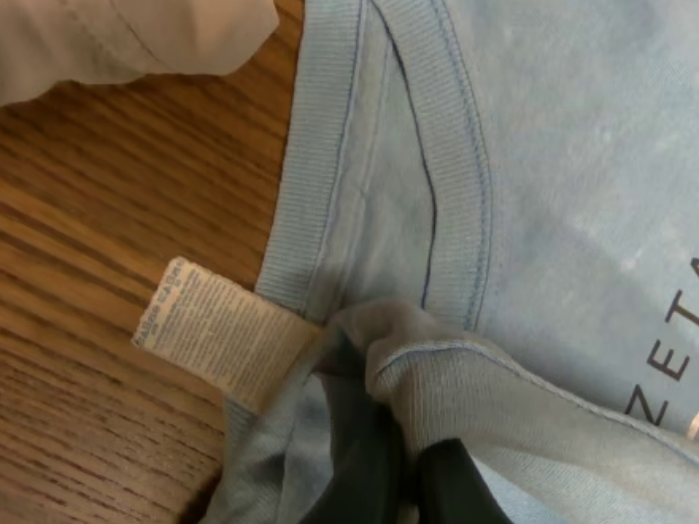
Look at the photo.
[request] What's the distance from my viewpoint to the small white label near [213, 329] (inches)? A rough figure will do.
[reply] 6 inches.
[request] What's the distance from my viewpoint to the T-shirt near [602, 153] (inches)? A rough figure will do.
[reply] 6 inches.
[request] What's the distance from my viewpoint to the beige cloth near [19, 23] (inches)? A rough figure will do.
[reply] 3 inches.
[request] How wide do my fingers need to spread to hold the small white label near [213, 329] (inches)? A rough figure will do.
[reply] 1 inch.
